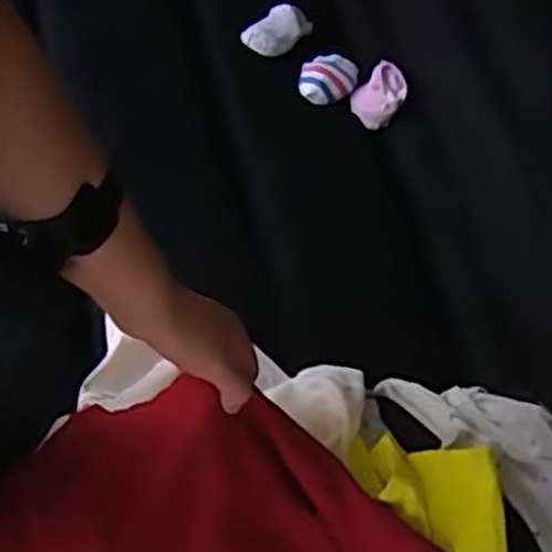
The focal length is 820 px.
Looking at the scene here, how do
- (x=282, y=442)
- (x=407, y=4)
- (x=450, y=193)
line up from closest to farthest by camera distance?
(x=282, y=442) < (x=450, y=193) < (x=407, y=4)

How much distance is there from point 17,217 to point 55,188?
4.0cm

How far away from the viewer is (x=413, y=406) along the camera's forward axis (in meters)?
0.764

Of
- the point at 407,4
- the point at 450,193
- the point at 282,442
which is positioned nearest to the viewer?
the point at 282,442

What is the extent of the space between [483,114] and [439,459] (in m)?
0.506

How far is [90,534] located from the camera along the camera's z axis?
0.641 meters

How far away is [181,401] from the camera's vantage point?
657 millimetres

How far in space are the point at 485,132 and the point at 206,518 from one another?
609mm

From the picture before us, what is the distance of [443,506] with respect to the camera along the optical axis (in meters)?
0.657

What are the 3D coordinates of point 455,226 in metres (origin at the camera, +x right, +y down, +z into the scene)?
(0.221, -0.062, 1.033)

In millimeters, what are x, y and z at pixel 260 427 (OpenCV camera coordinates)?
(-12, 115, 634)

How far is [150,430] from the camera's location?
665 mm

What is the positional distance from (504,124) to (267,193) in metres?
0.327

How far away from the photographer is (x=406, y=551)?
2.110 feet

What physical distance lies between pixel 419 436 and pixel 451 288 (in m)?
0.334

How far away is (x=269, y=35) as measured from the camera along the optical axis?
1.157 meters

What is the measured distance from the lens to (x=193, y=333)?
567 millimetres

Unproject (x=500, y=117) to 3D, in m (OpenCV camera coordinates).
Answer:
(0.268, -0.190, 0.994)

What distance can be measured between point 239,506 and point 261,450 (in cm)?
4.5

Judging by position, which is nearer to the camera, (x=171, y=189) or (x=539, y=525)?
(x=539, y=525)

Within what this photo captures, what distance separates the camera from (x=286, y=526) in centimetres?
62.9
